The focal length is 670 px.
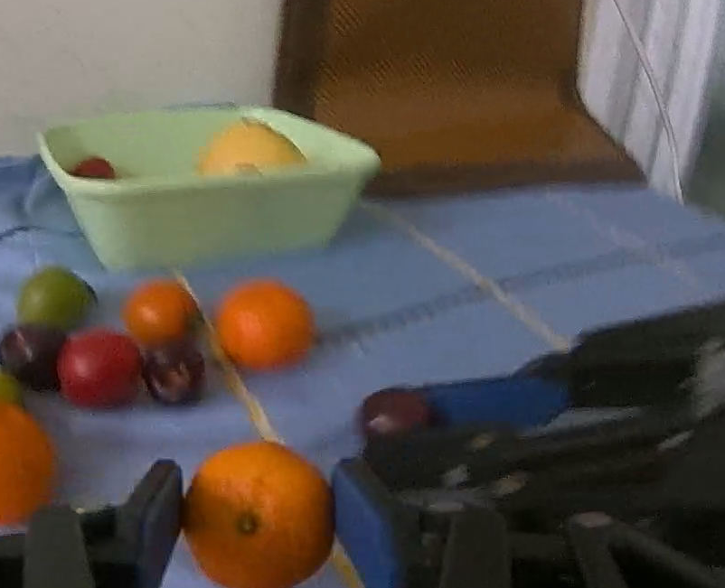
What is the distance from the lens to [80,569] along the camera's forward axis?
7.6 centimetres

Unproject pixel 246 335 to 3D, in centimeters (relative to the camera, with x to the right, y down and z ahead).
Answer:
(-4.4, 1.6, 25.2)

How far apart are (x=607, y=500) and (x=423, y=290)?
0.727 feet

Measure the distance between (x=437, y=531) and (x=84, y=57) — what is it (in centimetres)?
44.6

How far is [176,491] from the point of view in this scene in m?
0.130

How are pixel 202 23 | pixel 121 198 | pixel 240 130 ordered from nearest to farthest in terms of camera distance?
pixel 121 198, pixel 240 130, pixel 202 23

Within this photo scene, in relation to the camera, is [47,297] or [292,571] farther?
[47,297]

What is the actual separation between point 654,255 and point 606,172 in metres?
0.189

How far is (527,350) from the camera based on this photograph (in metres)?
0.306

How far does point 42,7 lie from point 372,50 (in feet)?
0.882

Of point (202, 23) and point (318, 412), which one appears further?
point (202, 23)

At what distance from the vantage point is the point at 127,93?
1.544 ft

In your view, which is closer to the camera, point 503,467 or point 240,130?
point 503,467

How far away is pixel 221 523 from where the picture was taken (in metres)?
0.129

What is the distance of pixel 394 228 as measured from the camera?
0.415m

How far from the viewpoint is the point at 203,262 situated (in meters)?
0.335

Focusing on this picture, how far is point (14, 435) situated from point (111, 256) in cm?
15.7

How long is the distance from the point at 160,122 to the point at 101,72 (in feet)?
0.230

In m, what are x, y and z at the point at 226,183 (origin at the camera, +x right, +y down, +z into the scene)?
(-0.062, -0.051, 0.305)

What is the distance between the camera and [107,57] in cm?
44.8

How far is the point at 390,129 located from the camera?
0.570 metres

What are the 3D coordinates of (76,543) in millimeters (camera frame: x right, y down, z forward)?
(-39, 35, 83)

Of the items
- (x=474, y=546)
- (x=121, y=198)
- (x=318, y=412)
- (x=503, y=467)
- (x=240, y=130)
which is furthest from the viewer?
(x=240, y=130)
